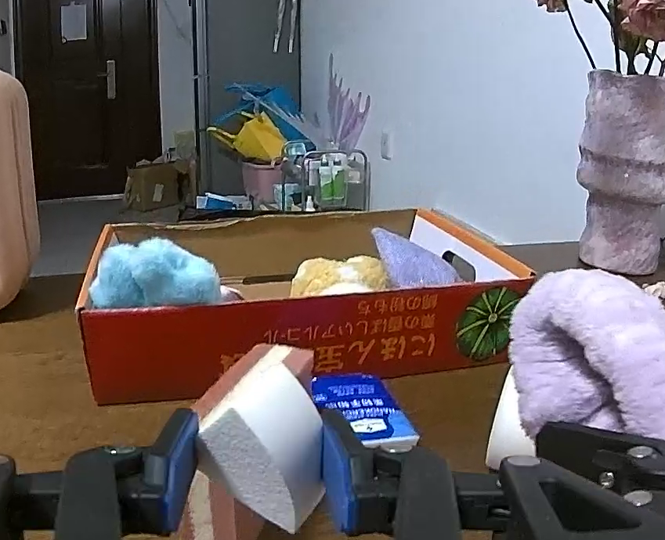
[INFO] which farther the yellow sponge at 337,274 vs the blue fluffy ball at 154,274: The yellow sponge
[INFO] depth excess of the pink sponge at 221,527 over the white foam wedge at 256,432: 102 mm
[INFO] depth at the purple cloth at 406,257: 480 mm
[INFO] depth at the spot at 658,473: 125 mm
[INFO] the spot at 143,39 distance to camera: 4278 mm
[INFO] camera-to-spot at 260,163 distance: 2711 mm
